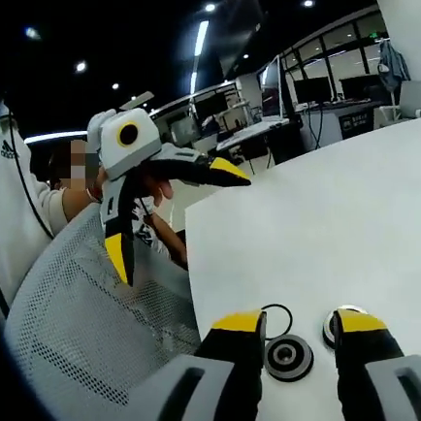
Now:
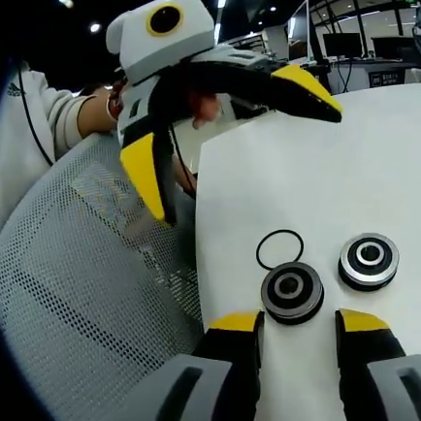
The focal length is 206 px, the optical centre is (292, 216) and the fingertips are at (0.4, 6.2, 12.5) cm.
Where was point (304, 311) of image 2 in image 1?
[299, 372]
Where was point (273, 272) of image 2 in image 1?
[270, 343]
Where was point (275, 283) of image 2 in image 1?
[274, 353]
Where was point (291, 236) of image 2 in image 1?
[281, 309]
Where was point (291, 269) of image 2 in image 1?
[285, 340]
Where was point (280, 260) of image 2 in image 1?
[275, 332]
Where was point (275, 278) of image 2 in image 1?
[272, 349]
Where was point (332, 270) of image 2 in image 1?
[317, 336]
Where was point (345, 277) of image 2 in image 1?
[329, 342]
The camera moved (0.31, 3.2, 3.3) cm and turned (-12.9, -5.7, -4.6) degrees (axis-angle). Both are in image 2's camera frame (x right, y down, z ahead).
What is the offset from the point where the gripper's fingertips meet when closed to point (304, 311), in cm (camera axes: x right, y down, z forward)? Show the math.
In image 1: (299, 372)
Lens distortion: too large to triangulate
Depth ≈ 11.6 cm
Right of the camera ≈ 0.7 cm
Down from the camera ≈ 5.8 cm
From the fingertips = (right, down, depth) - fingertips = (0.7, 5.8, 11.6) - (0.4, 6.2, 12.5) = (0.3, -0.4, -0.9) cm
If I closed now, would that point be between the fingertips? yes
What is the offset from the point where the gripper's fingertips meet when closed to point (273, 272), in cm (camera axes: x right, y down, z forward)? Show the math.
In image 1: (270, 343)
Lens distortion: too large to triangulate
Depth ≈ 14.1 cm
Right of the camera = (x - centre x) * depth / focal length = (273 - 292) * 14.1 / 206 = -1.3 cm
Down from the camera = (y - centre y) * depth / focal length = (272 - 216) * 14.1 / 206 = 3.8 cm
From the fingertips = (right, down, depth) - fingertips = (-1.3, 3.8, 14.1) - (0.4, 6.2, 12.5) = (-1.7, -2.4, 1.6) cm
If I closed now, would that point be between the fingertips? no
